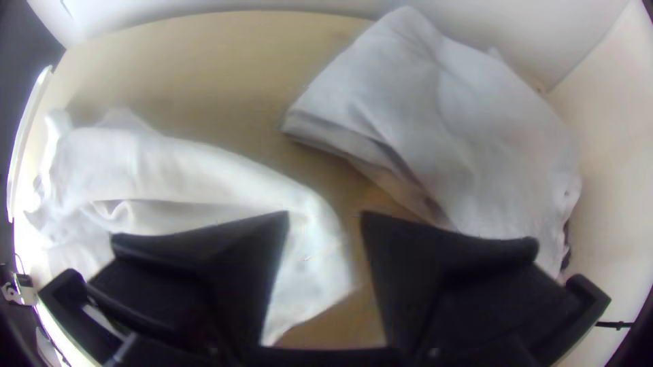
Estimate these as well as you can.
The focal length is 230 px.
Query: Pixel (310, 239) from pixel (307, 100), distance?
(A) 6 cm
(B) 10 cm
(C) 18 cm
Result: (B)
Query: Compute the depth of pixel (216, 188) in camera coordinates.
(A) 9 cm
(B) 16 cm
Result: (B)
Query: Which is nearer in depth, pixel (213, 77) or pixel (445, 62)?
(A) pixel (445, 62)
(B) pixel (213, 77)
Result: (A)
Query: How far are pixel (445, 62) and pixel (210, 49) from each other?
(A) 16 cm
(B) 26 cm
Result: (B)
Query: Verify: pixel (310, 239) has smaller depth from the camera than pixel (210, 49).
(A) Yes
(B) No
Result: (A)
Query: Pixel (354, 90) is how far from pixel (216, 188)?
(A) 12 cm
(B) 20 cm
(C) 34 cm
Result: (A)
